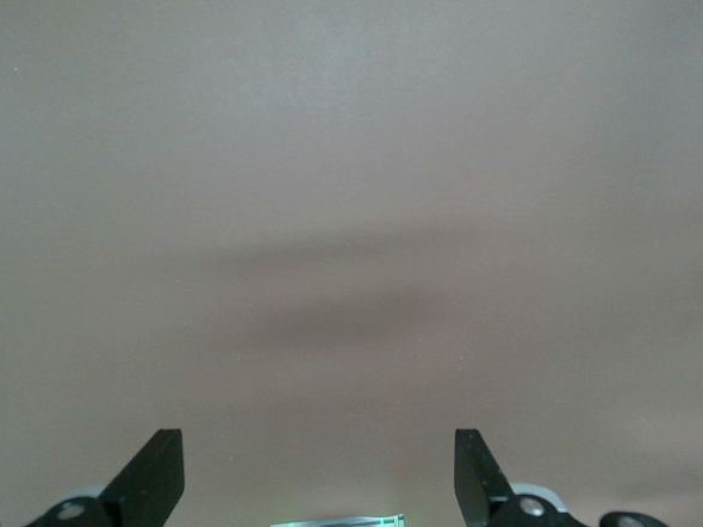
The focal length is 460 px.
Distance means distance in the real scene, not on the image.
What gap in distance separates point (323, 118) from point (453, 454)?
48.2cm

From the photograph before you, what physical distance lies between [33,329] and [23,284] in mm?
60

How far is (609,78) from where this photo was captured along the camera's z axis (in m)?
0.52

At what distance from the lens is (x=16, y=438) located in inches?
24.05

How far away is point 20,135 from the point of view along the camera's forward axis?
0.51m

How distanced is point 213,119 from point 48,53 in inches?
7.25

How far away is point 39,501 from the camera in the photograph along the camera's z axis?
63.9cm

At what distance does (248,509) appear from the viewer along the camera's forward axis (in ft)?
2.16

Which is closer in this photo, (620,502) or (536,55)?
(536,55)

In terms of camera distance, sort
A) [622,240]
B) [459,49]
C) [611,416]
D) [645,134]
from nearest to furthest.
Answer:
1. [459,49]
2. [645,134]
3. [622,240]
4. [611,416]

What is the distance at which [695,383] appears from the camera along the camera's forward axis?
63.0 centimetres

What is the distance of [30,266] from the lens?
21.61 inches

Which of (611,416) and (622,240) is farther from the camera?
(611,416)

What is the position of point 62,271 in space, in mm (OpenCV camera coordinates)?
(-349, 9, 553)

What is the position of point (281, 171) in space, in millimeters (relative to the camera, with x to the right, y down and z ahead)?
(-80, -106, 531)

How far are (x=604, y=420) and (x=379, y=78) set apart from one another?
0.55 m

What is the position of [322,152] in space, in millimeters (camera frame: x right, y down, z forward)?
(-33, -127, 527)

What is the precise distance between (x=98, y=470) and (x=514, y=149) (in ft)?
2.26

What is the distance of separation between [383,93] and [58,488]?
2.228ft

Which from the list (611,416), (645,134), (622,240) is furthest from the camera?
(611,416)

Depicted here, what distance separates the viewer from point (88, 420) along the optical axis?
60.9cm

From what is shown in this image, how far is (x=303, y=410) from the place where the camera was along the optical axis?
24.32 inches

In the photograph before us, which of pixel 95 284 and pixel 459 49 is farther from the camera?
pixel 95 284
